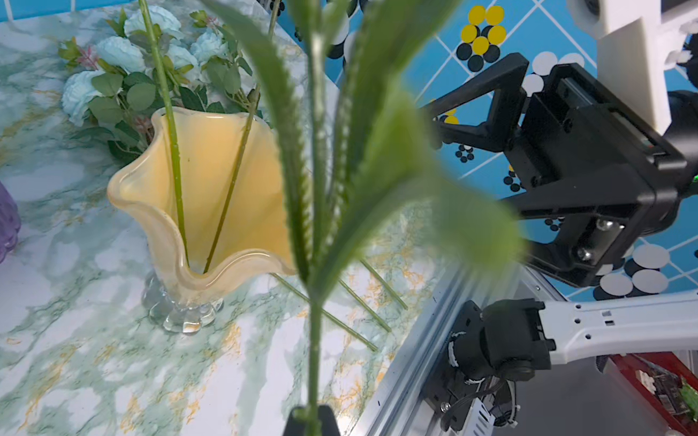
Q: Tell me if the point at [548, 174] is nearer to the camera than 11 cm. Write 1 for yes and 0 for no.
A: 0
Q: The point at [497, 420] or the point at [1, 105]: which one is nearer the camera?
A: the point at [1, 105]
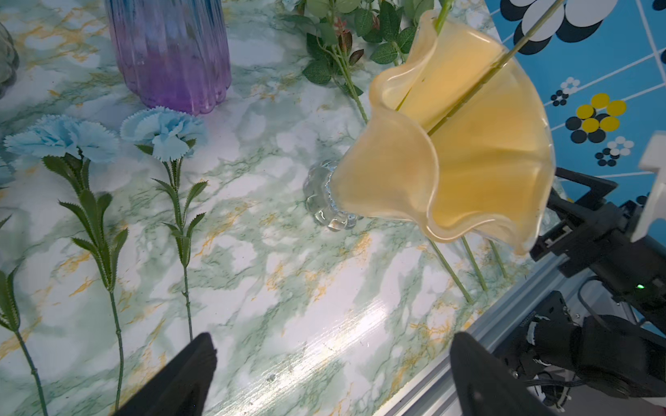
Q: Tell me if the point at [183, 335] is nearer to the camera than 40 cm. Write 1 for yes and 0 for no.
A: 1
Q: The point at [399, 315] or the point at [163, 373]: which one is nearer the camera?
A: the point at [163, 373]
